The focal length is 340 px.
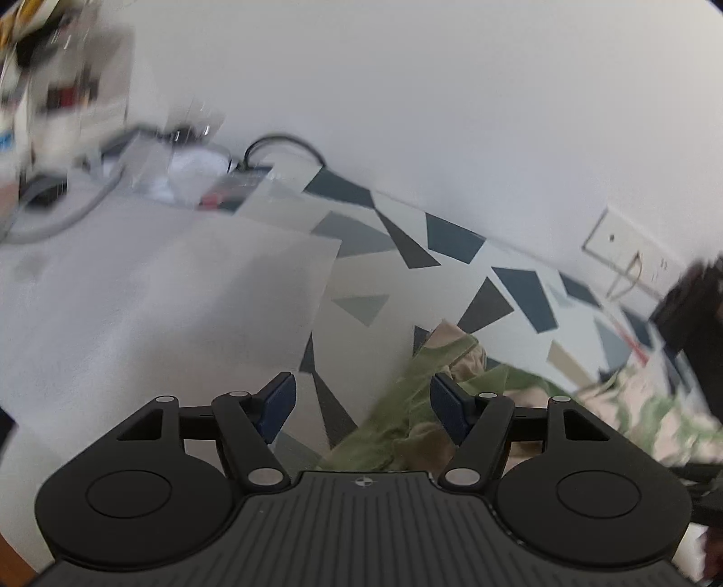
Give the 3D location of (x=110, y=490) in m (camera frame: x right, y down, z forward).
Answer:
(-0.050, 0.038, 0.044)

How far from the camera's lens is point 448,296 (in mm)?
372

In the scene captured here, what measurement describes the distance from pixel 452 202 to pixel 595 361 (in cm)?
33.0

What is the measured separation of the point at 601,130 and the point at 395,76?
1.105 feet

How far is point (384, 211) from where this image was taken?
47.3cm

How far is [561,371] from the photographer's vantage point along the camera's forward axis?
337 millimetres

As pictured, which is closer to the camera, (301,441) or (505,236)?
(301,441)

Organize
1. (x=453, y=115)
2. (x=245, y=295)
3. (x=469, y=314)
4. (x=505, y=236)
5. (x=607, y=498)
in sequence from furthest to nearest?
1. (x=505, y=236)
2. (x=453, y=115)
3. (x=469, y=314)
4. (x=245, y=295)
5. (x=607, y=498)

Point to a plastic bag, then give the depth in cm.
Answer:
(190, 167), 42.0 cm

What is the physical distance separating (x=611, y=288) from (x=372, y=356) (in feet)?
1.84

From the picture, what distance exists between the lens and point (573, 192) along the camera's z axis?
45.9cm

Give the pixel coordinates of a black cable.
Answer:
[304,143]

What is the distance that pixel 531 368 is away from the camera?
1.069 ft

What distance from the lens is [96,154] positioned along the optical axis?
1.250 ft

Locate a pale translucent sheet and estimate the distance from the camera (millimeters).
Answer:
(181, 294), 261 millimeters

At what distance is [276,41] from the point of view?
388 millimetres

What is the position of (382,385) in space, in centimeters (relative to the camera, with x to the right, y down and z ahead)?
(1.5, 6.8, 25.8)

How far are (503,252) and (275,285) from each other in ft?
1.22

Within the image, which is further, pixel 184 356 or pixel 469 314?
pixel 469 314

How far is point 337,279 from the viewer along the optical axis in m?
0.34
